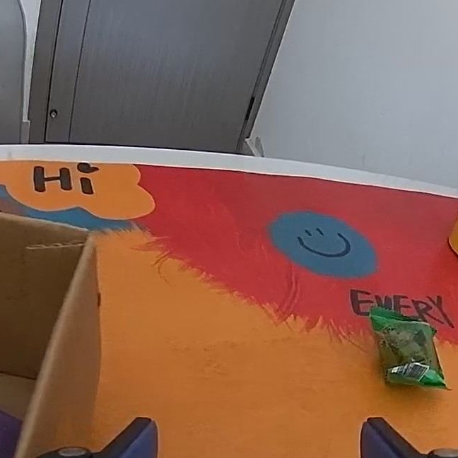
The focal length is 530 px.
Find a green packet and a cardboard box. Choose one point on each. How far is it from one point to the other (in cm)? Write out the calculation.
Green packet: pixel (409, 360), depth: about 31.8 cm
Cardboard box: pixel (1, 290), depth: about 21.5 cm
Gap across the image: about 21.3 cm
Depth gap = 31.8 - 21.5 = 10.3 cm
Straight-line distance = sqrt(gap across the image^2 + depth gap^2) = sqrt(21.3^2 + 10.3^2) = 23.7 cm
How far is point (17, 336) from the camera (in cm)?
23.3
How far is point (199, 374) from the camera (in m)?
0.299
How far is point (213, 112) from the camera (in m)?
1.976
